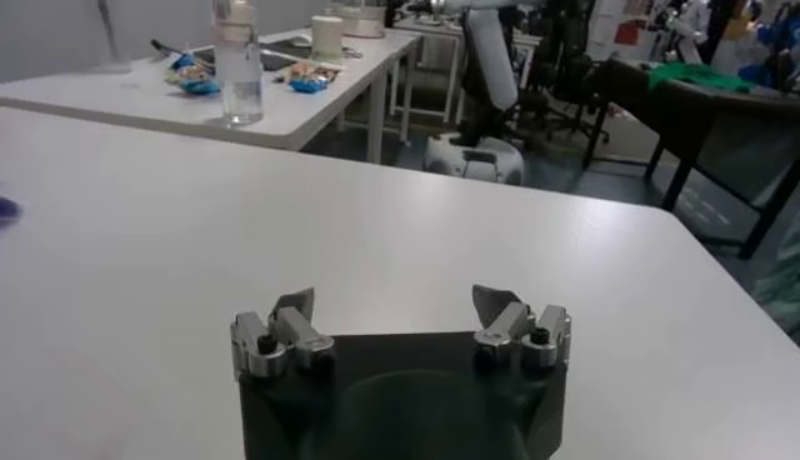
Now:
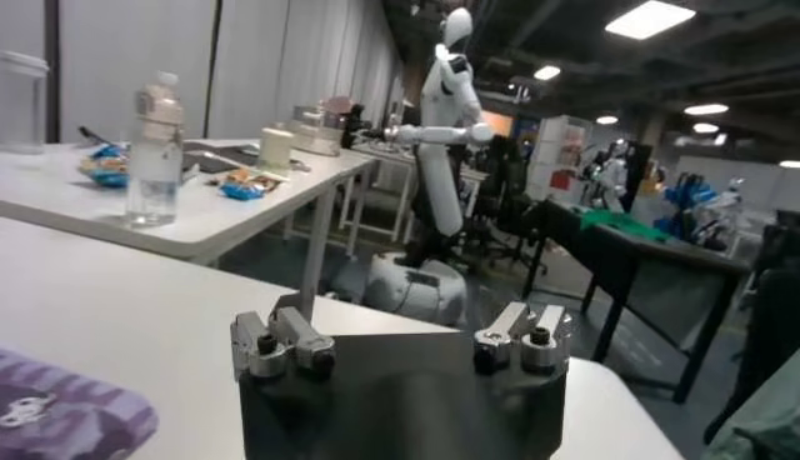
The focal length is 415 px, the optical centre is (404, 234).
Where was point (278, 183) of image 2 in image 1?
[336, 72]
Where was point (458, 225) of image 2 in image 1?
[513, 98]
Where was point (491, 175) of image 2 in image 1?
[546, 38]
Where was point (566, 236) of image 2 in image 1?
[632, 98]
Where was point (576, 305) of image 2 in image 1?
[640, 171]
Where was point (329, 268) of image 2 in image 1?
[387, 155]
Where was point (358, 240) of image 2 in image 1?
[410, 125]
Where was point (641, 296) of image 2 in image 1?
[713, 155]
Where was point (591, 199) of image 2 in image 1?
[664, 52]
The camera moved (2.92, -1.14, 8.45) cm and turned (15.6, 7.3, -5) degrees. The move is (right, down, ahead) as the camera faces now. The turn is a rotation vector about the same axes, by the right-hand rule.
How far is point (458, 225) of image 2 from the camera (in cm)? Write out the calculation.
In image 1: (513, 98)
Lens distortion: small
Without the rotation = (513, 98) rotated by (-15.6, -7.3, 5) degrees = (460, 224)
Parallax in x = 460 − 458 = 2 px, too small to triangulate
Estimated depth ≈ 221.2 cm
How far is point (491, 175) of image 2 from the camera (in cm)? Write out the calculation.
In image 1: (546, 38)
Lens distortion: small
Without the rotation = (546, 38) rotated by (-15.6, -7.3, 5) degrees = (490, 177)
Parallax in y = 177 − 175 = 2 px, too small to triangulate
Estimated depth ≈ 387.9 cm
